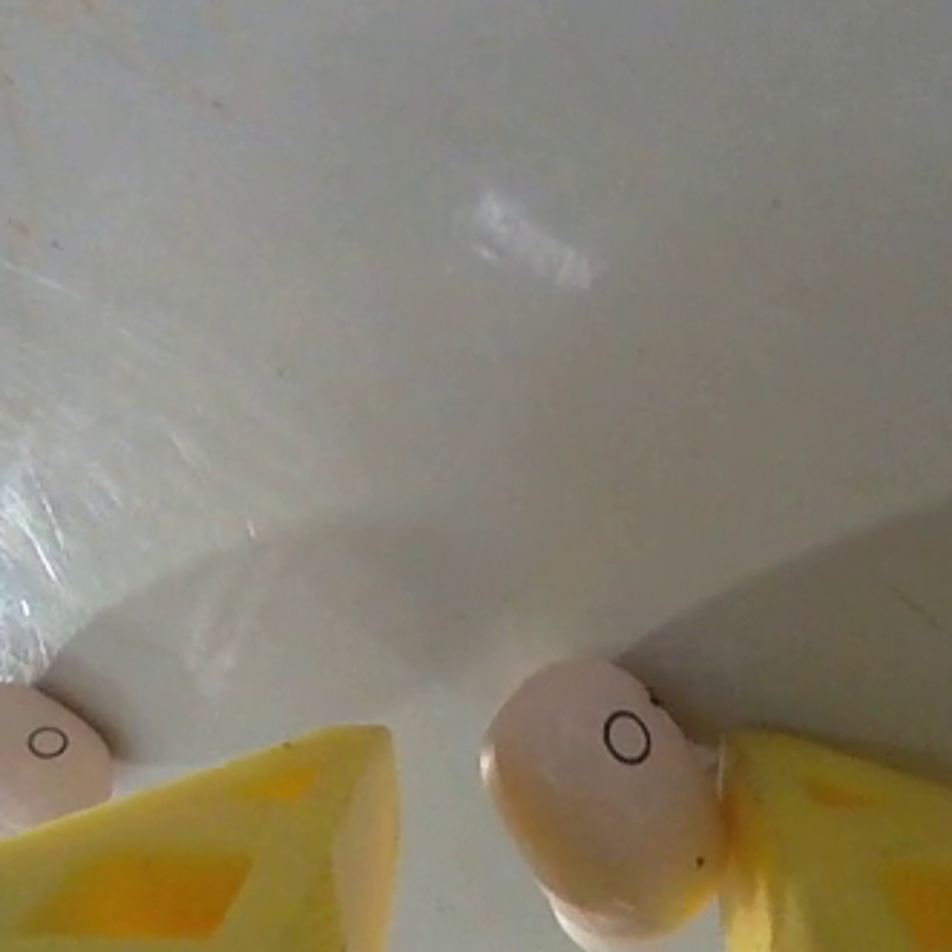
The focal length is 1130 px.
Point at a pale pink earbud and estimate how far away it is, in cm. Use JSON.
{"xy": [608, 795], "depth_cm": 8.3}
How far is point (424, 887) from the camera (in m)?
0.115
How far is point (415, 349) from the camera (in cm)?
8.9
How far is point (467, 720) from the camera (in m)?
0.103
